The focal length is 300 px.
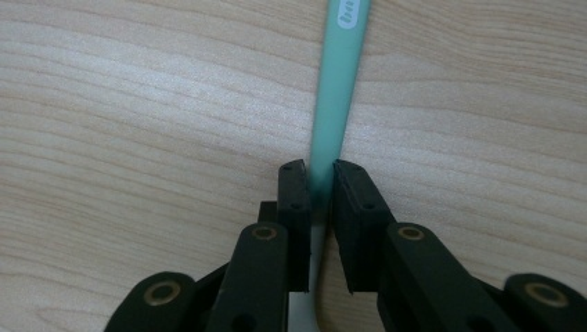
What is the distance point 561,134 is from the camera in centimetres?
11.3

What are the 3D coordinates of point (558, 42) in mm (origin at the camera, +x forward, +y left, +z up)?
(113, -100, 47)

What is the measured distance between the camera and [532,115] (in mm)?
113

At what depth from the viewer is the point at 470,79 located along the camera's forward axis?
0.372 ft

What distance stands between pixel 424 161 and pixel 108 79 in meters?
0.125

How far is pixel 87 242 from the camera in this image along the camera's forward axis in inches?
4.57

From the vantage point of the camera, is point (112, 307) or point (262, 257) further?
point (112, 307)

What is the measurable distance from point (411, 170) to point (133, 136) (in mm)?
108

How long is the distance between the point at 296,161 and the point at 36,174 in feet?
0.335

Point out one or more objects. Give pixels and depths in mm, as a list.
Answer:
- slim green handle (335, 89): 90 mm

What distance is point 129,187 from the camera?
116 mm

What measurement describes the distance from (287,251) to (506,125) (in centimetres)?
10.1

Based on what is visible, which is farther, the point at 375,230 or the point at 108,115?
the point at 108,115

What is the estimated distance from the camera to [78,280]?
0.381ft

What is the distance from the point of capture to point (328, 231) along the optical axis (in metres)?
0.099

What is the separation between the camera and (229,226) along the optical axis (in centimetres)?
11.5

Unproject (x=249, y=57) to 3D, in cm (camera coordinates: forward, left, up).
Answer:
(11.5, 1.6, 4.1)

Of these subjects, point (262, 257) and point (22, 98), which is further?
point (22, 98)
